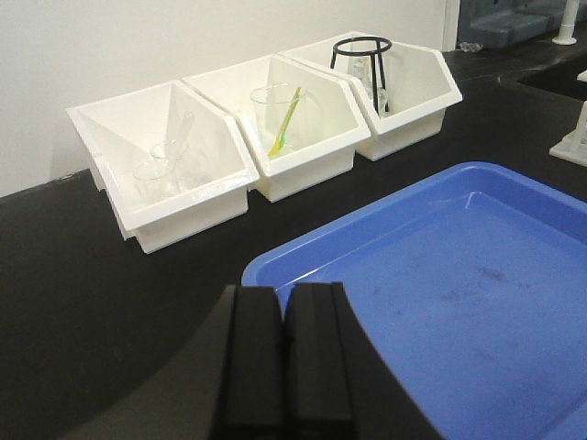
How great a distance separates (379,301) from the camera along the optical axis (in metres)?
0.415

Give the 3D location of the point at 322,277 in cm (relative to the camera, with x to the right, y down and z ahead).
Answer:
(3.5, 7.4, 44.6)

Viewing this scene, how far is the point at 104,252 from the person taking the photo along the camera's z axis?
519 millimetres

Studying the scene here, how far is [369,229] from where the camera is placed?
0.476 metres

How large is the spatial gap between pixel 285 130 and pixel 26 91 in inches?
13.88

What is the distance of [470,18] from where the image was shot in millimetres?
951

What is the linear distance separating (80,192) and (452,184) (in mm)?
495

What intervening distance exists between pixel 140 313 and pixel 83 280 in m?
0.092

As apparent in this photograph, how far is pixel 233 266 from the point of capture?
0.477m

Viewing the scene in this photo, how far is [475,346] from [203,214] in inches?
12.05

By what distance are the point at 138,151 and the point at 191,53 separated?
179 millimetres

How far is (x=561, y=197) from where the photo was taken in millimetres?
467

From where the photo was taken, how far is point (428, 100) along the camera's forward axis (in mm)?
672

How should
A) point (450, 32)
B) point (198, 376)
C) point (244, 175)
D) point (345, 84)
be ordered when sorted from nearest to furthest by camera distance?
1. point (198, 376)
2. point (244, 175)
3. point (345, 84)
4. point (450, 32)

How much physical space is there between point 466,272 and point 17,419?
0.404m

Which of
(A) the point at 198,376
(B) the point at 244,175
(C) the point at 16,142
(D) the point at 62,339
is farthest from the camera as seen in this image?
(C) the point at 16,142

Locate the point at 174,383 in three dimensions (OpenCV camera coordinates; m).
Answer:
(-0.019, 0.030, 0.075)

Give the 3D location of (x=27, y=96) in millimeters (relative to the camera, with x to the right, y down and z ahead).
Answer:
(-350, -143, 614)

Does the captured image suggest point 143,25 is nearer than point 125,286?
No

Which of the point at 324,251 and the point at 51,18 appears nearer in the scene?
the point at 324,251

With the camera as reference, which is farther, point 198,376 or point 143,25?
point 143,25

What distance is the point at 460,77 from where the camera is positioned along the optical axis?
85.3cm

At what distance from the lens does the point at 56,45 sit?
1.985ft
